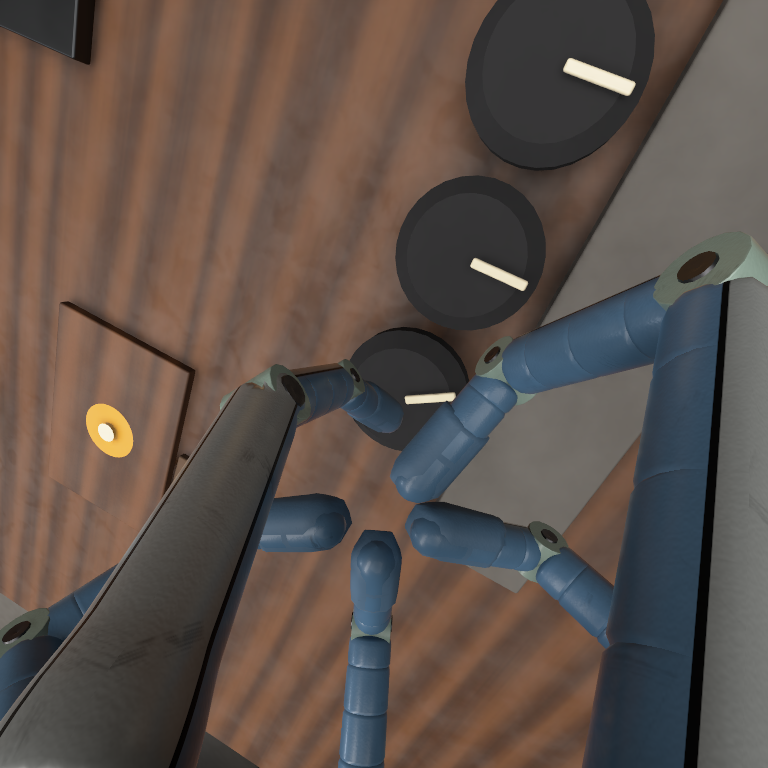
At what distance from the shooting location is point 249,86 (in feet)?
0.998

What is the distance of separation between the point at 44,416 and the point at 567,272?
1.794 ft

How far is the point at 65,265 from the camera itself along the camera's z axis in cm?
40.4

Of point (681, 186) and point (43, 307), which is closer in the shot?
point (681, 186)

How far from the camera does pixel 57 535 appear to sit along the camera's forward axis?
0.546 metres

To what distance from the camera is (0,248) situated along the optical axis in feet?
1.385

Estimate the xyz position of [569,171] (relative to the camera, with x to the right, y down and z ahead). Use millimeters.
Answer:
(113, -130, 264)

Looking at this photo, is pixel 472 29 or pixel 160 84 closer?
pixel 472 29

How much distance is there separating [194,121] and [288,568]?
40.6 cm

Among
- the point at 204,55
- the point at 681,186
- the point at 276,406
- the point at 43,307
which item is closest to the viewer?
the point at 276,406

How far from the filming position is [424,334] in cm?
28.6

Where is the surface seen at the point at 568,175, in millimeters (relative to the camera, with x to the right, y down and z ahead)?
(113, -128, 265)

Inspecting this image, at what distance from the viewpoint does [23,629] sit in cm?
10.1

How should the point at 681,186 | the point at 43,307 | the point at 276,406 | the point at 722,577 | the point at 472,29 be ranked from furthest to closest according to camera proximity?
the point at 43,307 → the point at 472,29 → the point at 681,186 → the point at 276,406 → the point at 722,577

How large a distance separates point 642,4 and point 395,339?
0.669ft

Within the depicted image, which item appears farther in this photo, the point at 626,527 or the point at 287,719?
the point at 287,719

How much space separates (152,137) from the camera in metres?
0.338

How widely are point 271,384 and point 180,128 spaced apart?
13.30 inches

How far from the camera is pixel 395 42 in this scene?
270 mm

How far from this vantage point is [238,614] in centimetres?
48.9

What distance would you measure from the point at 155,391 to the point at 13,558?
1.377ft

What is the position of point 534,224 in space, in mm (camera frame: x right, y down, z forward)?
(84, -89, 242)

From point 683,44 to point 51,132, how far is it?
0.460m
